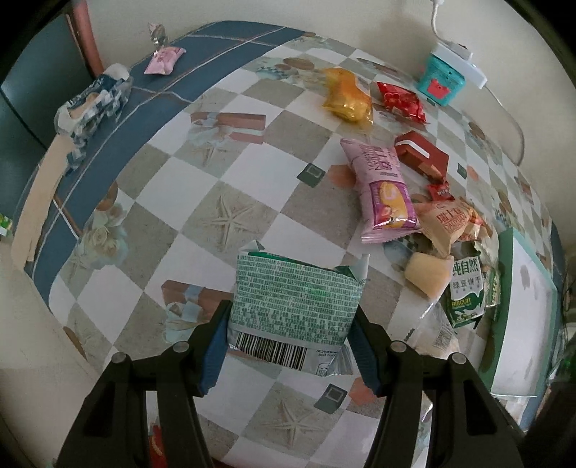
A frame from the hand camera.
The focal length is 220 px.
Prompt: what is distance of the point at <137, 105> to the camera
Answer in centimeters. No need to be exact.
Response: Approximately 21 centimeters

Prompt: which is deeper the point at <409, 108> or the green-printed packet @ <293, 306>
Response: The point at <409, 108>

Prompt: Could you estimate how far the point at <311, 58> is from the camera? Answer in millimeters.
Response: Approximately 273 millimeters

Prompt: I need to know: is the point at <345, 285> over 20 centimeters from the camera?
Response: No

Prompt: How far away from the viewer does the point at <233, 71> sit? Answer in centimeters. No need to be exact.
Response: Approximately 24 centimeters

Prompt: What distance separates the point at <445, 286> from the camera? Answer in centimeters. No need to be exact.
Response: Approximately 15 centimeters

